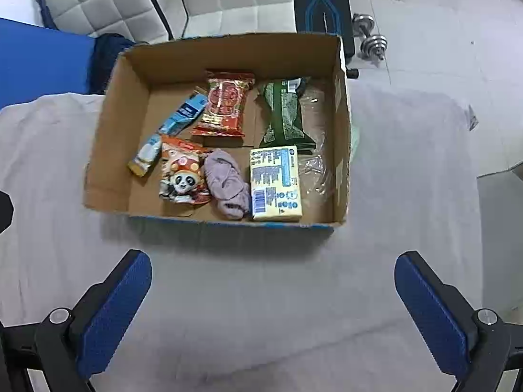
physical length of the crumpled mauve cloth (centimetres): 10.3
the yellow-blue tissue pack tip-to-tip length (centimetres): 9.5
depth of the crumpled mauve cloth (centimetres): 38.3
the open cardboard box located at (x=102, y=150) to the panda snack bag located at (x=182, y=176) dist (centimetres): 12.6
